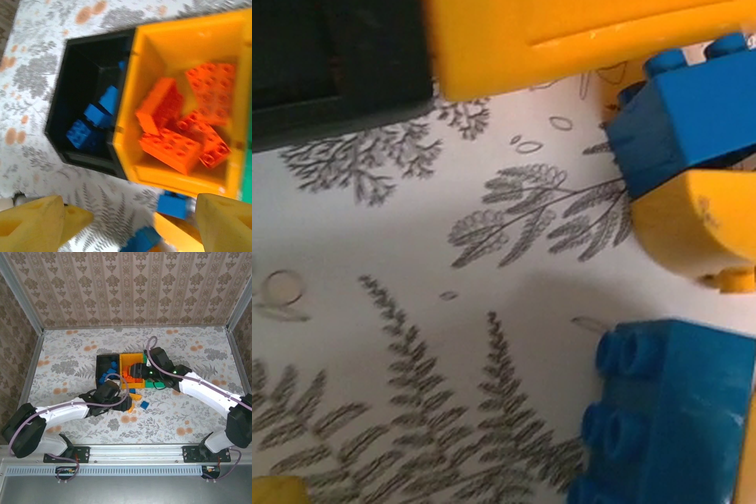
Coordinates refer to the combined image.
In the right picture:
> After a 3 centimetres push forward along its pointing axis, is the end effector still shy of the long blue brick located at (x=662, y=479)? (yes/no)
No.
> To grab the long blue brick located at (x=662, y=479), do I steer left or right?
Right.
